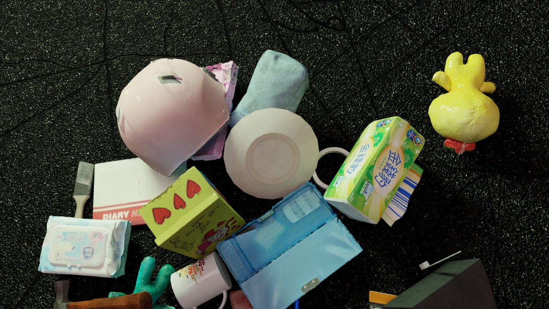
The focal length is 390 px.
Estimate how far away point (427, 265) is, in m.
0.649
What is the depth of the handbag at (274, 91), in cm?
81.5
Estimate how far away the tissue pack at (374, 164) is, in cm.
75.2
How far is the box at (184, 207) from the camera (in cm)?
70.4
